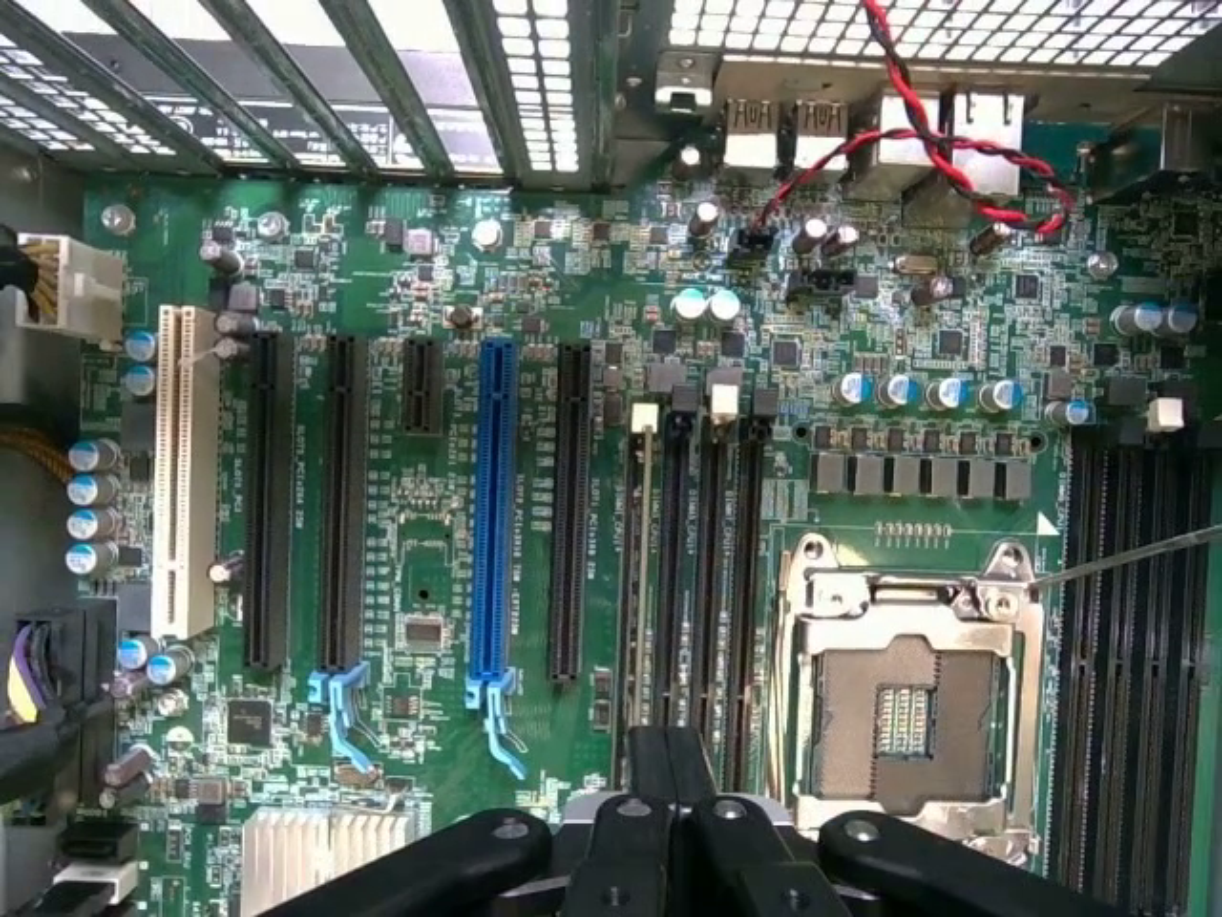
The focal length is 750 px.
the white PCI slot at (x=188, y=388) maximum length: 0.086 m
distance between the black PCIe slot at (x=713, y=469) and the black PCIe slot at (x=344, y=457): 0.099 m
